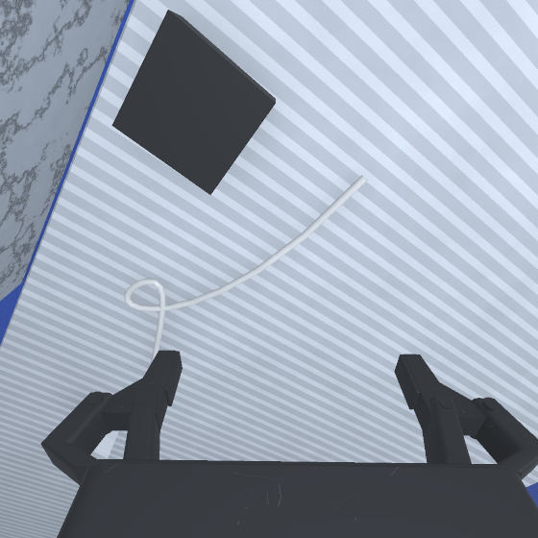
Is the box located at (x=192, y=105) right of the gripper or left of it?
left
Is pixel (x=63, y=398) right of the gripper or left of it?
left
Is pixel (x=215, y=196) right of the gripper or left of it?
left
